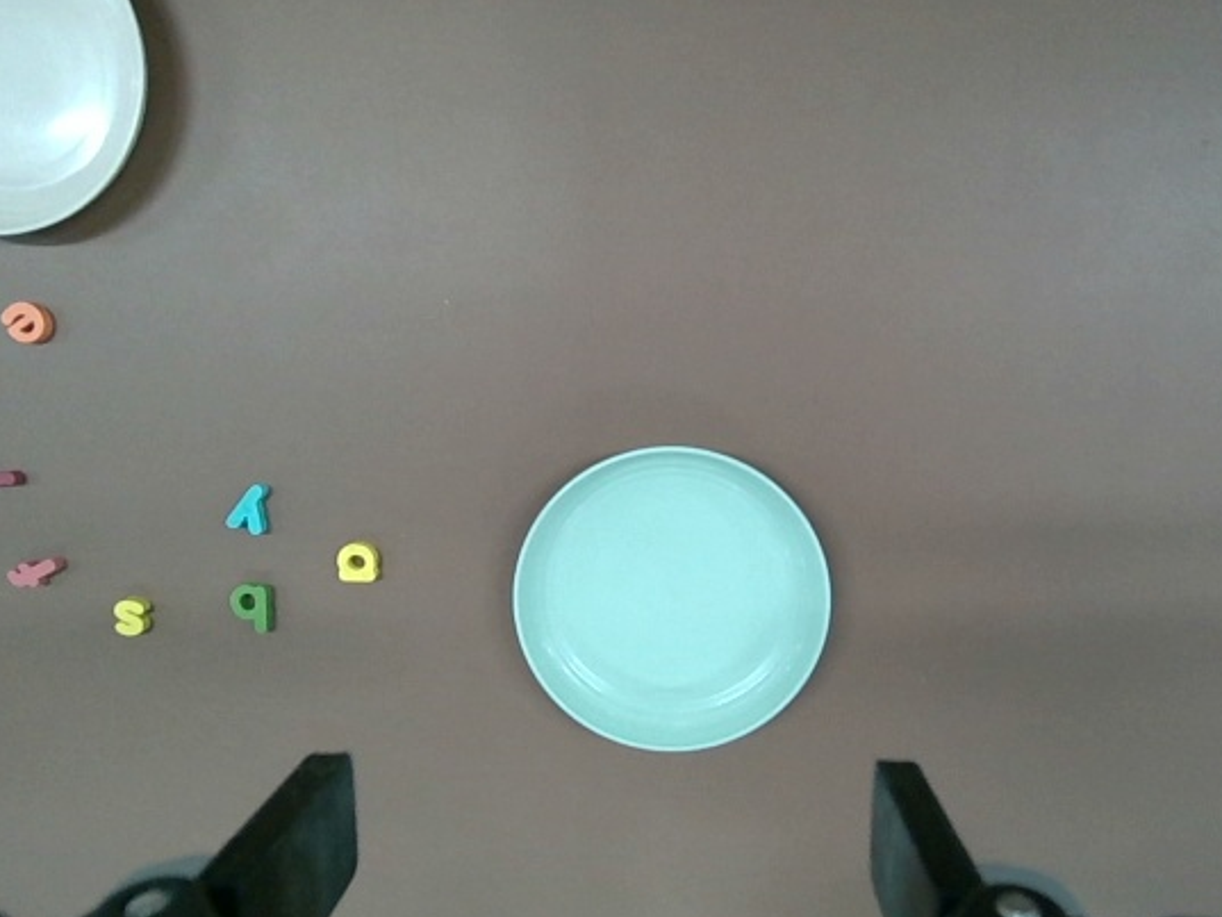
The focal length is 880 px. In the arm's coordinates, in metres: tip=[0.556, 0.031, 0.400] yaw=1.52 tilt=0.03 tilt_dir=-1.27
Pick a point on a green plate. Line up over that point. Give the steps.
Green plate: pixel (670, 597)
Spot straight below the gripper: (675, 474)
Error right in the picture: about -0.005 m
Error up in the picture: about -0.082 m
Picture right, in the arm's axes = (cos(yaw), sin(yaw)) = (cos(1.52), sin(1.52)) = (0.051, 0.999)
Picture up, in the arm's axes = (-sin(yaw), cos(yaw)) = (-0.999, 0.051)
Move = error right * picture right + error up * picture up = -0.005 * (0.051, 0.999) + (-0.082) * (-0.999, 0.051) = (0.082, -0.009) m
Goal = tip + move = (0.556, 0.031) + (0.082, -0.009) = (0.638, 0.022) m
Length of the move = sqrt(0.082^2 + (-0.009)^2) = 0.082 m
Lined up to begin with (within 0.02 m)? 0.082 >= 0.02, so no
